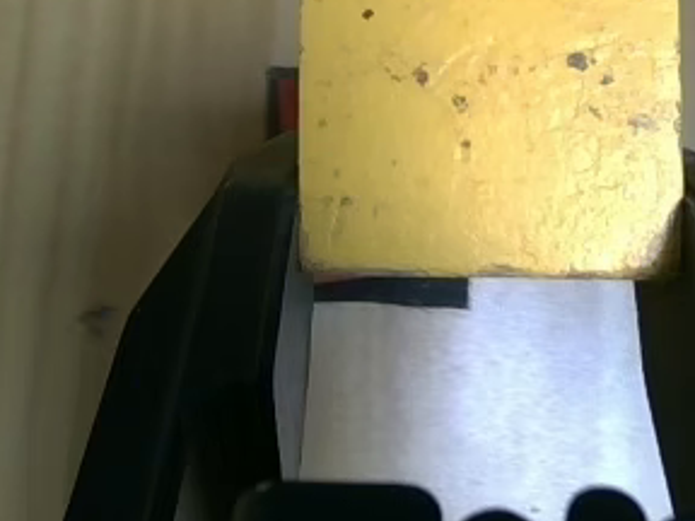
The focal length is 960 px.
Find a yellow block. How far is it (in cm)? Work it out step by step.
Location: (491, 97)
Endpoints: (300, 95), (681, 95)
Apparent size = 681 − 300 = 381 px
True size ≈ 4.2 cm
Depth = focal length × true size ÷ apparent size = 960 × 4.2 ÷ 381 = 10.6 cm
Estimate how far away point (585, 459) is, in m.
0.219
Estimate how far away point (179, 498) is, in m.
0.070
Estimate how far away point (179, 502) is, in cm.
7.0
